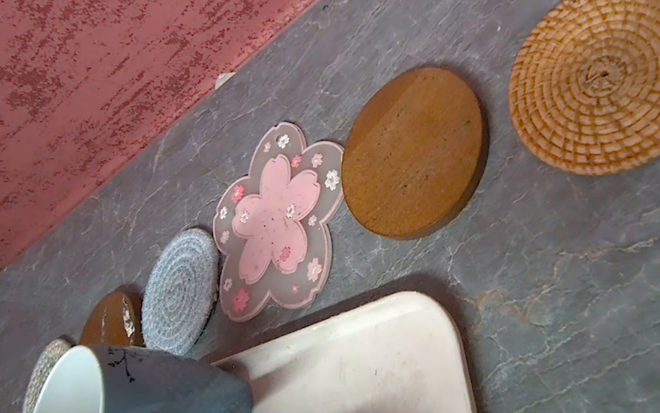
**Depth to the wicker coaster located at (615,75), please. Answer in millimeters. Answer in a sentence.**
Along the camera's viewing axis, the wicker coaster located at (615,75) is 209 millimetres out.

**the depth at the grey spiral coaster located at (178,290)? Answer in millimeters. Answer in a sentence.**
The grey spiral coaster located at (178,290) appears at a camera distance of 431 millimetres.

**Give me the depth of pixel (235,157). Answer in millimeters. Answer in a sentence.**
From where the picture was taken, pixel (235,157) is about 442 millimetres away.

**how far is it pixel (190,136) to the wicker coaster located at (615,75)
Answer in millimeters. Answer in a sentence.**
The actual distance between pixel (190,136) and the wicker coaster located at (615,75) is close to 416 millimetres.

